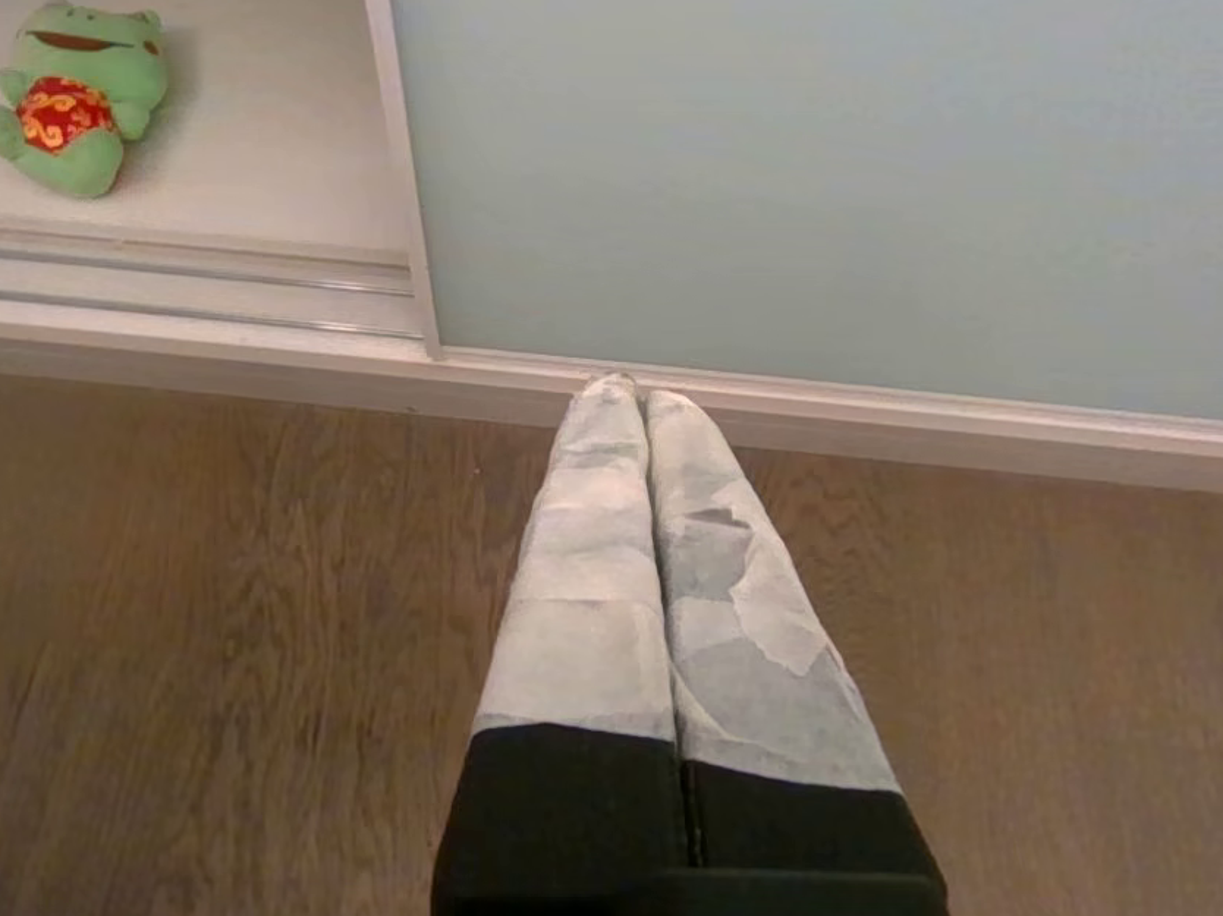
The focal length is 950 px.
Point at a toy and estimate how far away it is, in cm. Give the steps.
Location: (84, 76)
Edges: (29, 175), (119, 13)
Size in the image = sqrt((119 - 29)^2 + (175 - 13)^2) = 185 px
Actual size ≈ 15.3 cm
Distance = focal length * actual size / size in the image = 950 * 15.3 / 185 = 78.6 cm
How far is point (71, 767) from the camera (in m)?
0.648
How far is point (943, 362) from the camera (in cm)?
66.6
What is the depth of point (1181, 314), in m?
0.598
